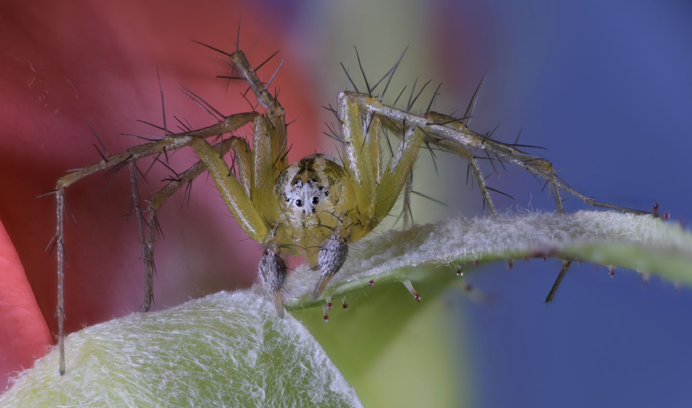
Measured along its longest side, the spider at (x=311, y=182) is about 0.014 m.
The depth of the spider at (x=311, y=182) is 0.021 m.
